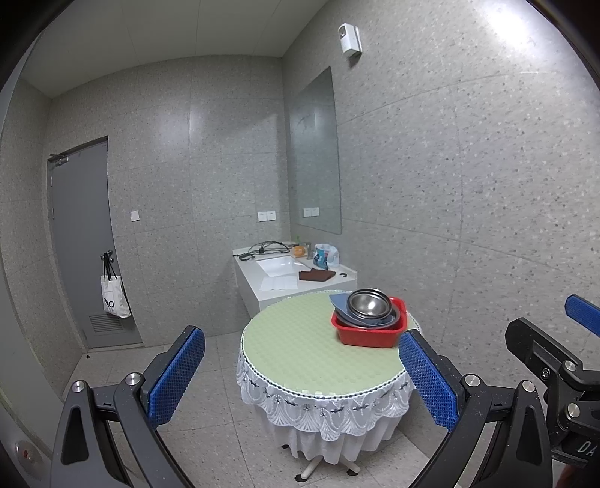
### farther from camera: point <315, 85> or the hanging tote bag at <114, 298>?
hanging tote bag at <114, 298>

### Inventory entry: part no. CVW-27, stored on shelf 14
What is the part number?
The part number is CVW-27.

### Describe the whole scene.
A round table with a pale green and white lace-edged cover stands in a grey-walled room, holding a red tub with metal bowls in it. Behind it are a white sink counter with assorted items and a mirror on the wall, and a bag hangs from a grey door on the left. Black gripper arms with blue textured pads reach in from the bottom of the view.

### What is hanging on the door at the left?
A white tote bag

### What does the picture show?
A grey-walled washroom with a covered round table holding a red tub of bowls, seen past robot gripper fingers.

